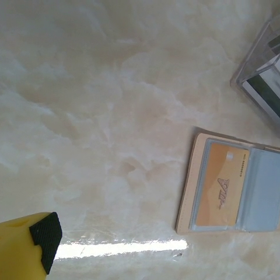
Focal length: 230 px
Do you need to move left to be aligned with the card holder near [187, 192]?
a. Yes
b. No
b
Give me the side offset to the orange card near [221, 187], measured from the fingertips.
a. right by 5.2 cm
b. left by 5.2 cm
a
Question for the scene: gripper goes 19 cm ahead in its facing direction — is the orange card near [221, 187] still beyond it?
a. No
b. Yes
a
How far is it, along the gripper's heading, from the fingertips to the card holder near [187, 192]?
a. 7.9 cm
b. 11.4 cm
b
